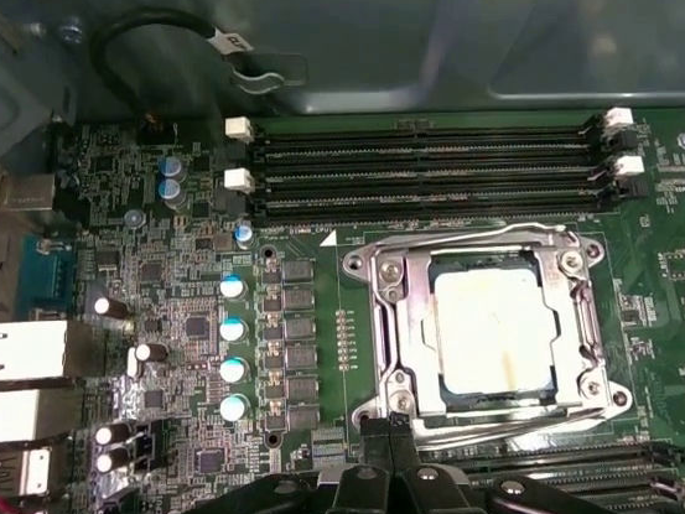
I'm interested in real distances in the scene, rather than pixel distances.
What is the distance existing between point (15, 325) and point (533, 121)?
199 mm

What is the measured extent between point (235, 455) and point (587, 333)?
0.132m

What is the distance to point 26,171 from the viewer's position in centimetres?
17.2

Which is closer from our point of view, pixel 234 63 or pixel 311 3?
pixel 311 3

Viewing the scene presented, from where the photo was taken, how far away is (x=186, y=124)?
196 millimetres

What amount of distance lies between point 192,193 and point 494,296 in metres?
0.120

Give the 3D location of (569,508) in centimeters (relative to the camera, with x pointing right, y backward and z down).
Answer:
(4.6, -9.9, 5.1)

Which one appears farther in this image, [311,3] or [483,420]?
[483,420]

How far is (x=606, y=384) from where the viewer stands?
0.571 feet

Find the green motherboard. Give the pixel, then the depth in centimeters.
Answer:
(185, 315), 17.9 centimeters

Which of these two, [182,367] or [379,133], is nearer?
[182,367]

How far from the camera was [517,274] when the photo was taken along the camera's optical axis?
0.179 meters

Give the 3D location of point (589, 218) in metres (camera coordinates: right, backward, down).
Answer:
(0.099, -0.194, -0.015)

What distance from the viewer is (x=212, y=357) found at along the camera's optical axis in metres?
0.176

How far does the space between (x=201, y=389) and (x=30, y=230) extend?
0.081 m

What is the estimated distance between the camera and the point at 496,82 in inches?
7.36

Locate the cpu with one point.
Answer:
(491, 328)

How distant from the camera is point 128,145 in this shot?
0.193 m

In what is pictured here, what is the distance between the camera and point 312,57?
0.559 ft
